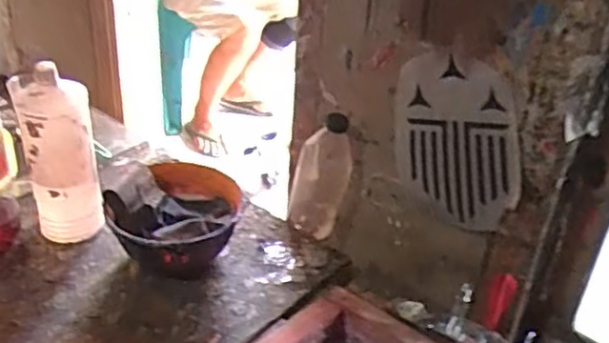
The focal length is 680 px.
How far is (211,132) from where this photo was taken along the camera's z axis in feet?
6.747

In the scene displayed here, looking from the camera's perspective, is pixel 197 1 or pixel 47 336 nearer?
pixel 47 336

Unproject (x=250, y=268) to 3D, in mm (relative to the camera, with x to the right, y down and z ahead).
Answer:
(-69, 123, 867)

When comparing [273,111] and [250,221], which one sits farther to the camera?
[273,111]

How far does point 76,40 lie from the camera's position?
45.30 inches

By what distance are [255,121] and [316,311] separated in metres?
1.630

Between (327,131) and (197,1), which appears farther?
(197,1)

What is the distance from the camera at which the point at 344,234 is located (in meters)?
0.940

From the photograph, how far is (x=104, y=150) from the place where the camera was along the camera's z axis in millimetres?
1038

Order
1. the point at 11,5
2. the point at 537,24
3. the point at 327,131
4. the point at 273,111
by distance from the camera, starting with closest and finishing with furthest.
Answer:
the point at 537,24, the point at 327,131, the point at 11,5, the point at 273,111

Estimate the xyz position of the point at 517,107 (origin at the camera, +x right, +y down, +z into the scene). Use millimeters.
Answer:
(229, -69, 726)

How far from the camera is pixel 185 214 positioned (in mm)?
855

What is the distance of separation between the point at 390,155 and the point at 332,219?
0.142m

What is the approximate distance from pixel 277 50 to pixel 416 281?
4.602ft

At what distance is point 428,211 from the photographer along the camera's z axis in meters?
0.865

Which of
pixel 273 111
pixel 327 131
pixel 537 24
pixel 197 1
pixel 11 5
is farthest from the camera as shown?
pixel 273 111

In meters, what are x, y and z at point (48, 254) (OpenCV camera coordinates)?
(-0.323, 0.105, 0.867)

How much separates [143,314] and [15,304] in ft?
0.481

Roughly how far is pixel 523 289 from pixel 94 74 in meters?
0.792

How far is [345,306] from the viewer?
768 mm

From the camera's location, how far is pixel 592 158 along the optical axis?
76.3cm

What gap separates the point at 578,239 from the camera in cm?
83.6

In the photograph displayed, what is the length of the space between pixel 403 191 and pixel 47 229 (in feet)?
1.510
